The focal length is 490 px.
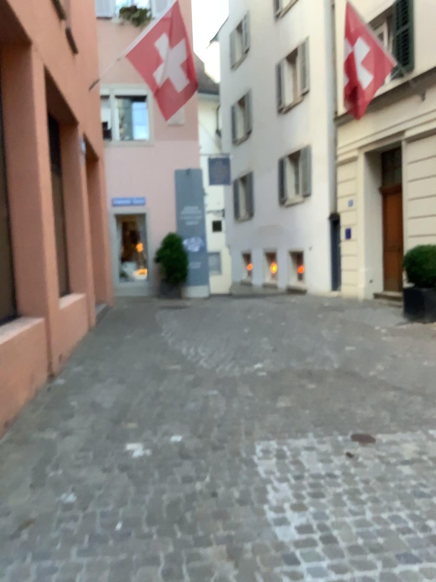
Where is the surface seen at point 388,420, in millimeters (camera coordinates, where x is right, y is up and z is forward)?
(1360, -1078, 3861)

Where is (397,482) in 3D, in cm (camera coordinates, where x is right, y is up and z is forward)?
(105, -115, 284)

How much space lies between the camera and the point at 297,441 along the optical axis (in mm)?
3391

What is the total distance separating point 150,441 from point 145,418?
430 mm

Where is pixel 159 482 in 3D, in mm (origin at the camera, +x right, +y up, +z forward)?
(-325, -1102, 2719)

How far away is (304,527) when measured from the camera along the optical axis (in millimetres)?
2334

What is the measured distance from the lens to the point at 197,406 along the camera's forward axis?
3.99 metres

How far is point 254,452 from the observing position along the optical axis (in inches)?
125

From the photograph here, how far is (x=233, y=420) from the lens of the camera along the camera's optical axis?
147 inches

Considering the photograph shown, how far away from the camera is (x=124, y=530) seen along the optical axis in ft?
7.36

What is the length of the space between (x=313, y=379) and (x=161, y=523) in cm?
286

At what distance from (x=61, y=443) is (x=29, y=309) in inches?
64.7

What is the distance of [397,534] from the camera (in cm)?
231

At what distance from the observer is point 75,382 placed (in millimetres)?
4578

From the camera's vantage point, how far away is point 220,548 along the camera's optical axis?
215cm
